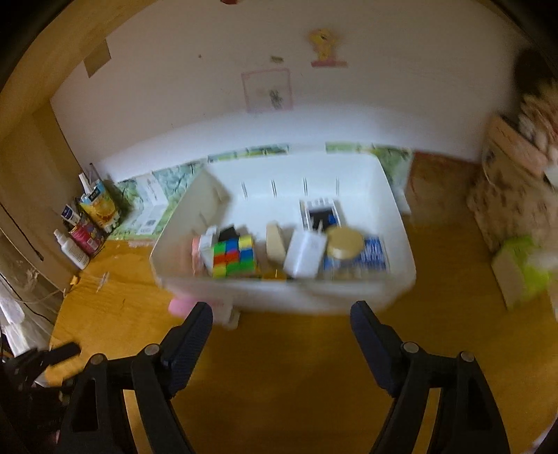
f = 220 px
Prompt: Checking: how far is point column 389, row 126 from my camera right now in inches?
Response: 10.6

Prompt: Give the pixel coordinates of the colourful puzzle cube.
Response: column 233, row 256

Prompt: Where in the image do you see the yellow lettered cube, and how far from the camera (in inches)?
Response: not in frame

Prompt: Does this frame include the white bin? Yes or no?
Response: yes

